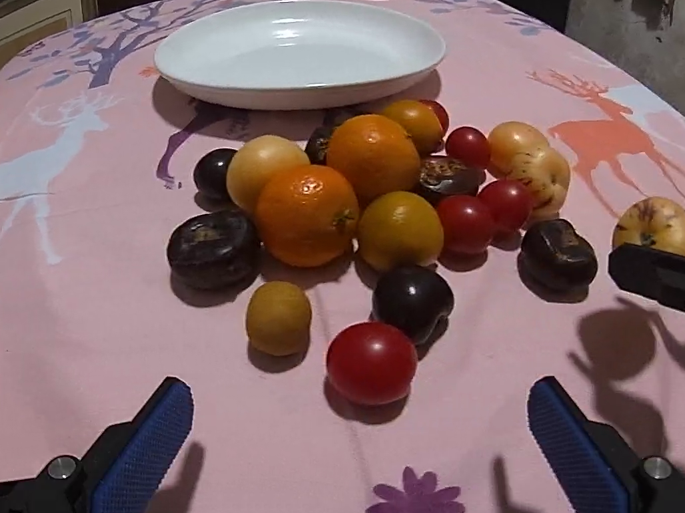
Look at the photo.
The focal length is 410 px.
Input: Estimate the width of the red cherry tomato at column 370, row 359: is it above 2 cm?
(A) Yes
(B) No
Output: (A)
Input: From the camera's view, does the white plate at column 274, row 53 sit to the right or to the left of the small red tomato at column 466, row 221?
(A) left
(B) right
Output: (A)
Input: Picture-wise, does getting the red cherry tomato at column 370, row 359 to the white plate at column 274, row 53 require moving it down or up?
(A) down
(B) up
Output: (B)
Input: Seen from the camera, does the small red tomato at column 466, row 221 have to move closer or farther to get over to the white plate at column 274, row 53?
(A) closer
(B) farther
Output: (B)
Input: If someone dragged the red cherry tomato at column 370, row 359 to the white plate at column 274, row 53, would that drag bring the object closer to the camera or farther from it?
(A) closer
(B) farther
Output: (B)
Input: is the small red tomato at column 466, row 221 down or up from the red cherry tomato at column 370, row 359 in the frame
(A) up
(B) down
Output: (A)
